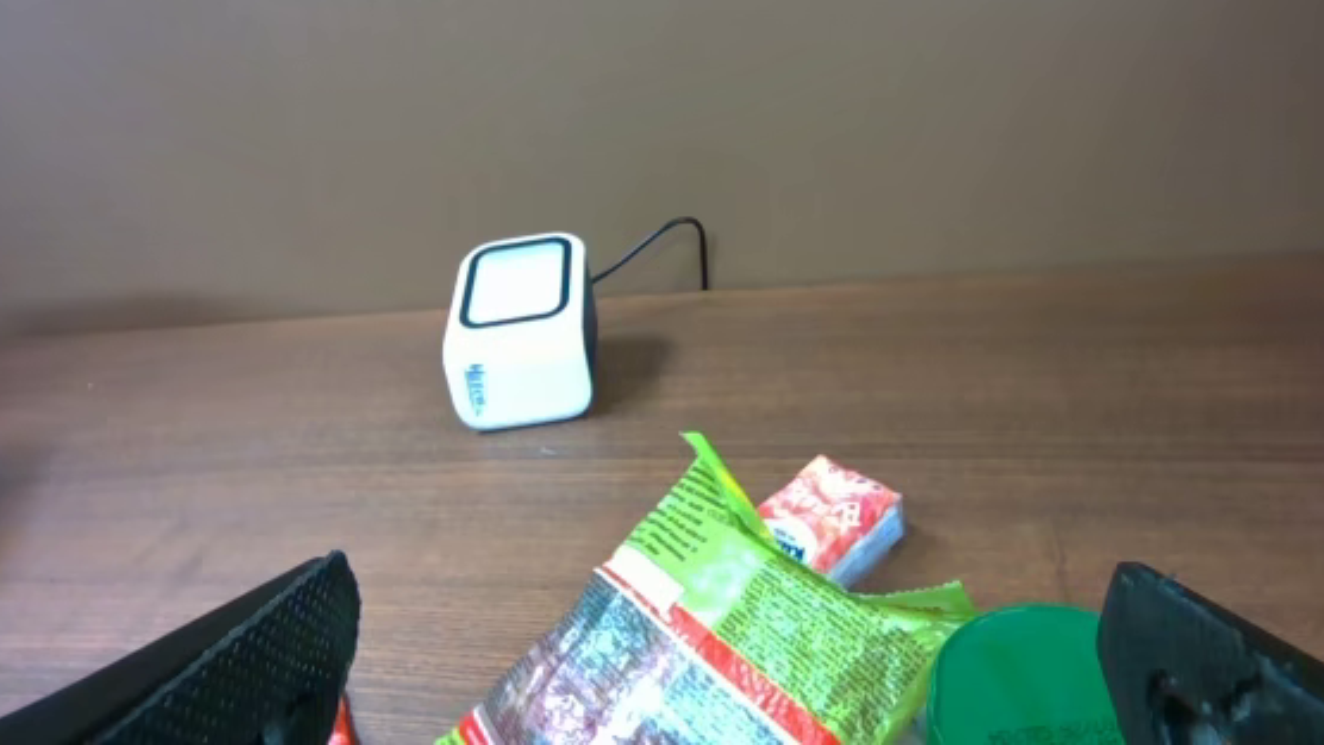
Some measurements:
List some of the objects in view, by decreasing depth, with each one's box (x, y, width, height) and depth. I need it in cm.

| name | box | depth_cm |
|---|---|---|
| white cube device | [443, 233, 155, 198] | 47.5 |
| red and white box | [757, 455, 148, 133] | 33.5 |
| green plastic snack bag | [441, 433, 535, 312] | 26.2 |

